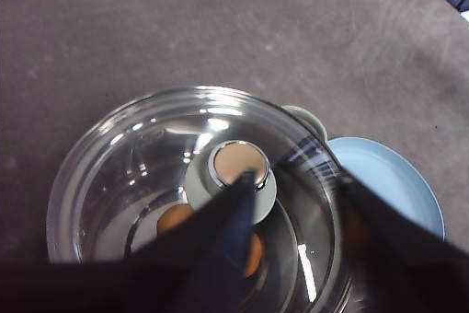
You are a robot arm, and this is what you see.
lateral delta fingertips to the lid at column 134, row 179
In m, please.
Left: 0.141 meters
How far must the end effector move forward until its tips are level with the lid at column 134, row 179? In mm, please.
202 millimeters
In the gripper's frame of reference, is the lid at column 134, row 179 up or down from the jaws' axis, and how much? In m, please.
Down: 0.125 meters
